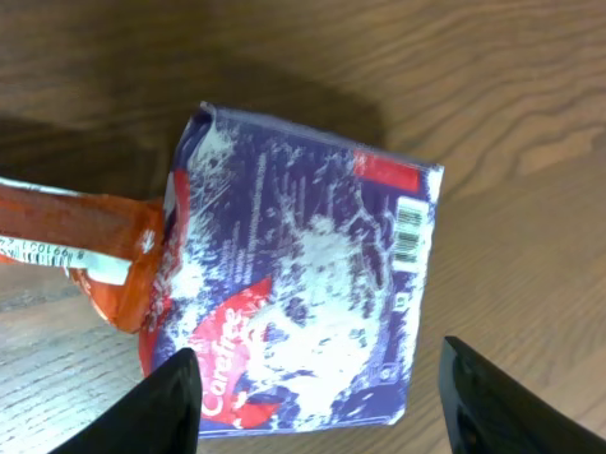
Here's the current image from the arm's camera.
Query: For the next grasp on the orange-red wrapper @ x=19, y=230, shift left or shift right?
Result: Left.
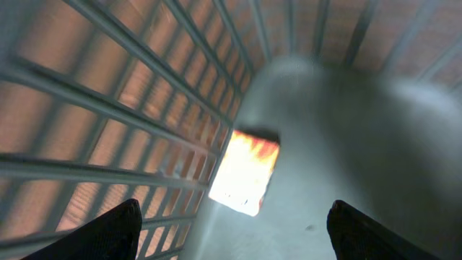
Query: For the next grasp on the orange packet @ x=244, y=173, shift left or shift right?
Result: Right.
